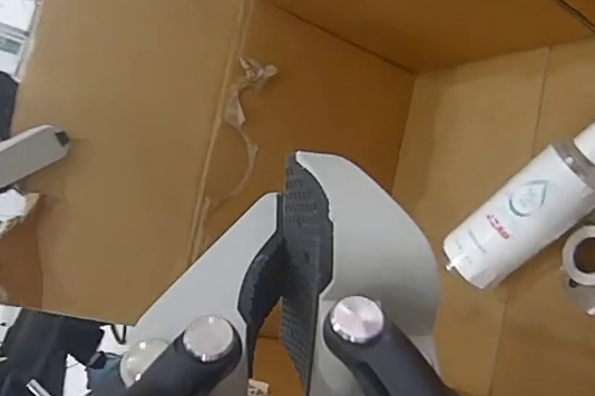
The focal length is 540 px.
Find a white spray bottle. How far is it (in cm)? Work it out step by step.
Location: (569, 179)
Edge pixels: (539, 154), (587, 214)
Size in the image = √((587 - 539)² + (214 - 154)²) = 77 px
Actual size ≈ 3.8 cm
Distance = focal length · actual size / size in the image = 540 · 3.8 / 77 = 26.6 cm
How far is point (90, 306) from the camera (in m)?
0.33
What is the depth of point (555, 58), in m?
0.32
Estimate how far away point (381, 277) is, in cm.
10.0
